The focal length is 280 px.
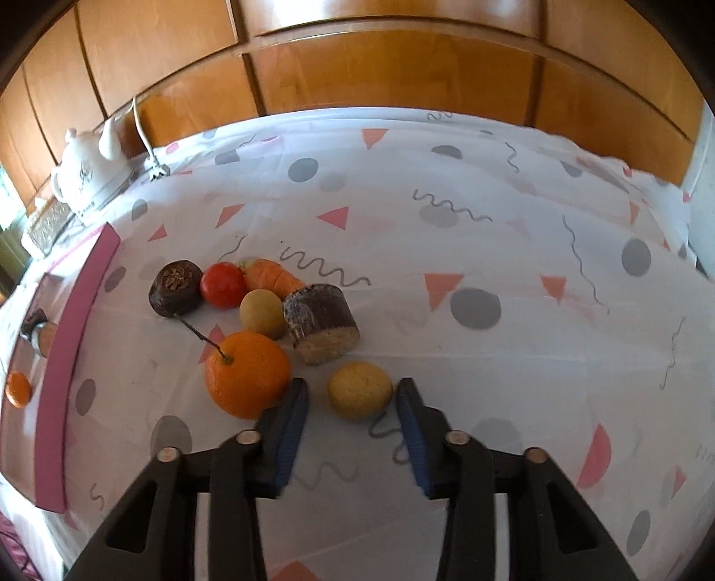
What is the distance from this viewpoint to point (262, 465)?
2.55 inches

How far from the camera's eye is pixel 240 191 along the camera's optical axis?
237 millimetres

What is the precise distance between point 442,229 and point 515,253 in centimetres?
5.7

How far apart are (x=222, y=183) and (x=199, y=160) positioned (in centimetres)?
14.4

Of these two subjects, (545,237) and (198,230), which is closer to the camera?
(545,237)

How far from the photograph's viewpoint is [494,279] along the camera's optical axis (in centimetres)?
15.5

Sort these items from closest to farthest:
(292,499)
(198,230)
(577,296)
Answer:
1. (292,499)
2. (577,296)
3. (198,230)

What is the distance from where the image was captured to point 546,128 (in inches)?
9.63

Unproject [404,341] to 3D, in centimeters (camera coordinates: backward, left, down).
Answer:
(-13.9, -2.7, 1.5)

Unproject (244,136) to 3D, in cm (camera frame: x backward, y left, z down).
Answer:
(-31.4, 15.3, -25.1)

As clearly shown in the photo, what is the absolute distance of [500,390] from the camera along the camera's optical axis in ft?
0.384

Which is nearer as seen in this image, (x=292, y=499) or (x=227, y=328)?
(x=292, y=499)

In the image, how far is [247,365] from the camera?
0.345ft

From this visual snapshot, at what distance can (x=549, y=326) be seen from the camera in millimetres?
132

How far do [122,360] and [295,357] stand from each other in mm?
135

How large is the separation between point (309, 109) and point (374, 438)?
0.401 m

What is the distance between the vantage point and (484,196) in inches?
7.72
